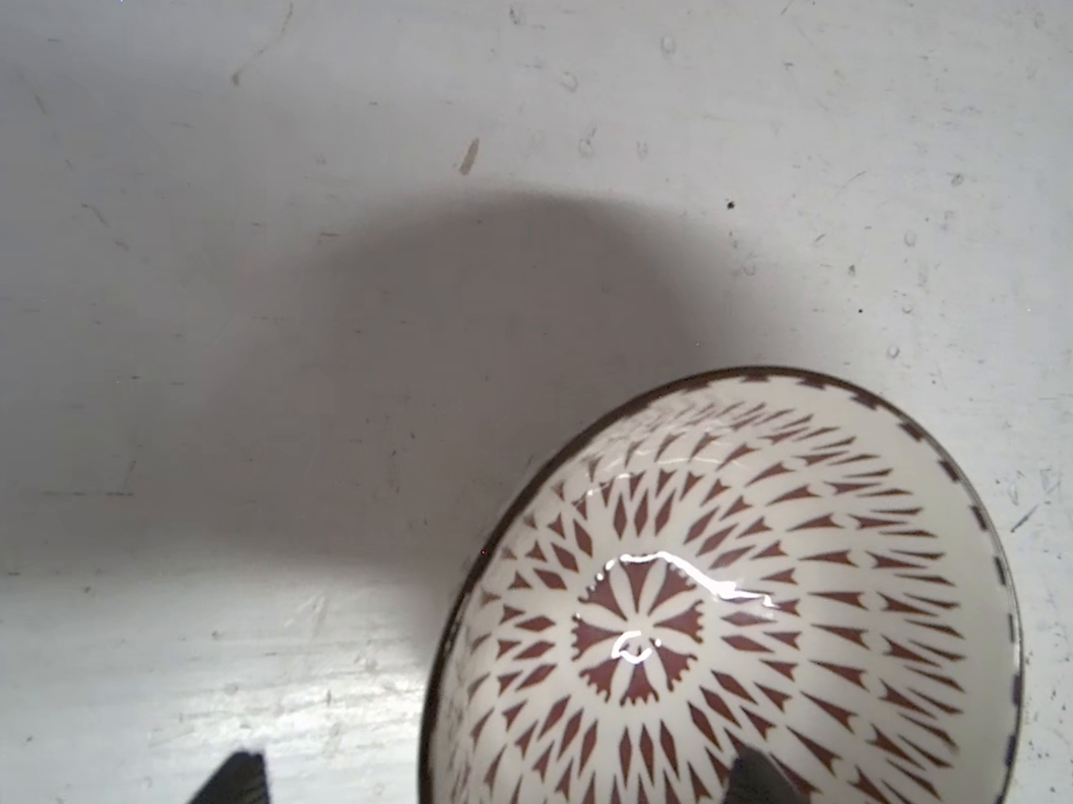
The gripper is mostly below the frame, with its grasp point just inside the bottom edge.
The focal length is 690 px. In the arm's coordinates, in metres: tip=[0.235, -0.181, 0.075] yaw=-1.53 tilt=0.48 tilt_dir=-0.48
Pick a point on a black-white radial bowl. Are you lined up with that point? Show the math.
Black-white radial bowl: at (721, 673)
Spot straight below the gripper: (455, 715)
Gap right in the picture ≈ 0.072 m
Gap up in the picture ≈ -0.016 m (measured in the arm's xy plane; from this camera angle, the point appears above the landing spot)
Picture right, in the arm's axes = (cos(yaw), sin(yaw)) = (cos(-1.53), sin(-1.53)) = (0.041, -0.999)
Picture up, in the arm's axes = (-sin(yaw), cos(yaw)) = (0.999, 0.041)
Move = gap right × picture right + gap up × picture up = 0.072 × (0.041, -0.999) + (-0.016) × (0.999, 0.041) = (-0.013, -0.073) m
Target = tip + move = (0.235, -0.181) + (-0.013, -0.073) = (0.222, -0.254) m
Length of the move = √((-0.013)² + (-0.073)²) = 0.074 m
Lined up (within 0.02 m)? 0.074 ≥ 0.02, so no
